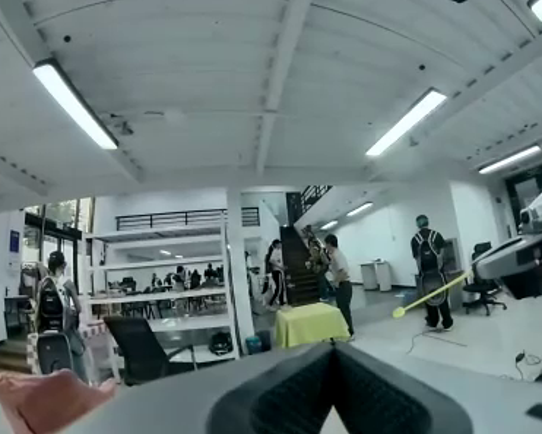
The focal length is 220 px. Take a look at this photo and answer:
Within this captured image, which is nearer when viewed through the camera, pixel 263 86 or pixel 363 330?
pixel 263 86

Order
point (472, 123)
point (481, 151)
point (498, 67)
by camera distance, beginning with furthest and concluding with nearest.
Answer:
point (481, 151) → point (472, 123) → point (498, 67)

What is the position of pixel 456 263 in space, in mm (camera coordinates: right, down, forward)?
(3075, 762, 2827)

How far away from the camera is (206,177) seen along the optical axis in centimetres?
347.0

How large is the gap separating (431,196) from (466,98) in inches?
86.56

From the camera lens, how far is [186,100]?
207.1 centimetres

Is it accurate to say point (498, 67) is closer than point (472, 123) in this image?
Yes

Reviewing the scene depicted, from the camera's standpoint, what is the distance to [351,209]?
182.66 inches

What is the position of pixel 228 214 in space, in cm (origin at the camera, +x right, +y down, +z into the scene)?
(-62.8, -4.6, 338.1)

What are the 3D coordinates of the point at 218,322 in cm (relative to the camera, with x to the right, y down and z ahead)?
(-69.6, 127.8, 264.2)

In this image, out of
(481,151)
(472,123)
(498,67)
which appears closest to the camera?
(498,67)

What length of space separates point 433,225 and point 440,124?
82.85 inches

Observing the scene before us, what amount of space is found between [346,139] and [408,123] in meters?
1.108

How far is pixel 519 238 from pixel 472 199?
4431mm

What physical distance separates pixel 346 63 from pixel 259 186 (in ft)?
7.222

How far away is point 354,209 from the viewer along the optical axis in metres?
4.593

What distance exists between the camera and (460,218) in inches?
114.40

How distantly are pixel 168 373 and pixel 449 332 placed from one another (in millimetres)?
3074

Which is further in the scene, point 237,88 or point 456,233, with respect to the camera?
point 456,233

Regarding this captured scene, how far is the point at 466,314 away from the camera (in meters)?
2.290

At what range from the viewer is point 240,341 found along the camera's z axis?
2.913 metres

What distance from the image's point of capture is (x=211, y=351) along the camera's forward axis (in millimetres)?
2626

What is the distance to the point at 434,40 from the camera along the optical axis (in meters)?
1.233
